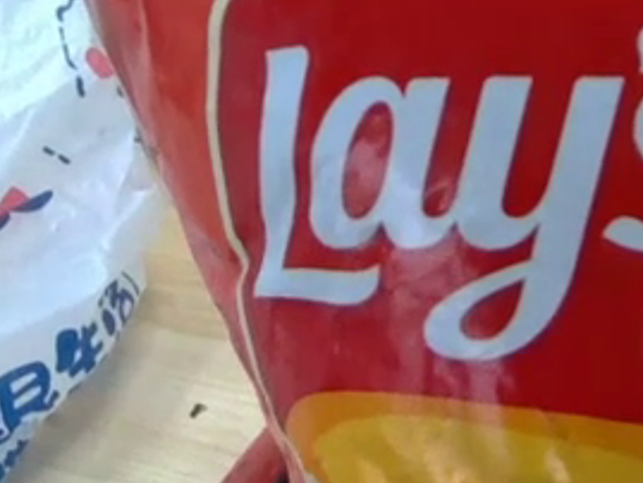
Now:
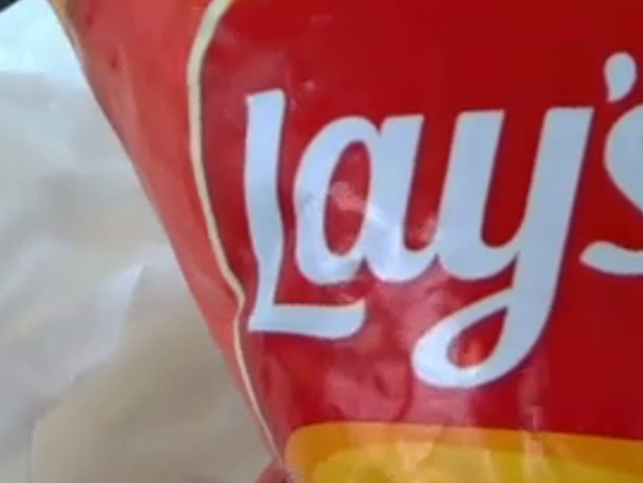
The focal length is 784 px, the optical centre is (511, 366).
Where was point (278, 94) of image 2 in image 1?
moved
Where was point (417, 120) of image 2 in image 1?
moved
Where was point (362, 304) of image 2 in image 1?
moved
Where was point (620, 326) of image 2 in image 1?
moved
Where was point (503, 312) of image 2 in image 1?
moved
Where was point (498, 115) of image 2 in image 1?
moved
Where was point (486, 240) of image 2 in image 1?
moved
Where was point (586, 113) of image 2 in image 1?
moved
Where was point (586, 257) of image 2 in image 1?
moved
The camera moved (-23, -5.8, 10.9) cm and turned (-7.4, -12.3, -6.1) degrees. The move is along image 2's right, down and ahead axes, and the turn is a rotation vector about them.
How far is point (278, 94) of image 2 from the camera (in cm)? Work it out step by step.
Match in image 1: it moved, so can't triangulate
Depth by eye ≈ 5.1 cm
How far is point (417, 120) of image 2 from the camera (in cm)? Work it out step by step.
Match in image 1: it moved, so can't triangulate
Depth by eye ≈ 5.0 cm
